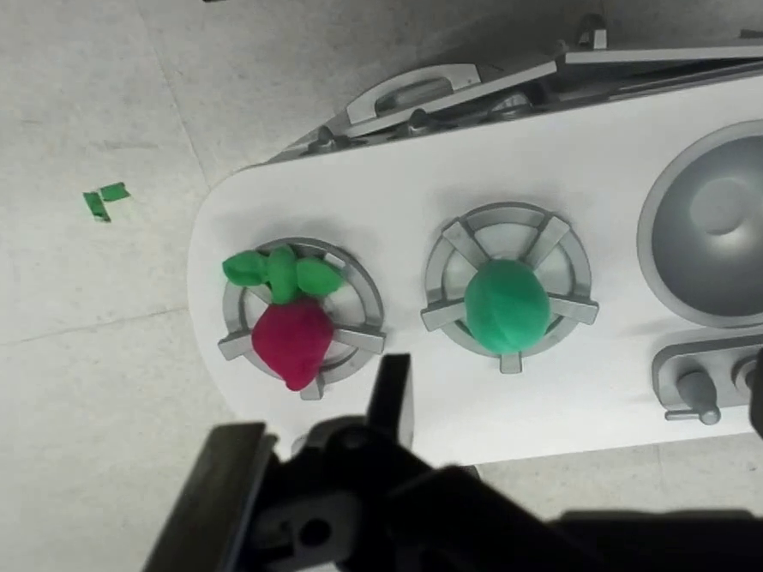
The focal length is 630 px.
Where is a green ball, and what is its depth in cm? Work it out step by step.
Pixel: (508, 307)
Endpoints: (478, 268), (532, 347)
Size in the image = √((532 − 478)² + (347 − 268)²) = 96 px
Physical size ≈ 7.0 cm
Depth = focal length × physical size ÷ size in the image = 630 × 7.0 ÷ 96 = 45.9 cm
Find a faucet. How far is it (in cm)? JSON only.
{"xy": [722, 364], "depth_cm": 50.7}
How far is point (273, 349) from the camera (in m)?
0.469
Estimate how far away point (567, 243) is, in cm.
48.0
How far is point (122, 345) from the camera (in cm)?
103.0
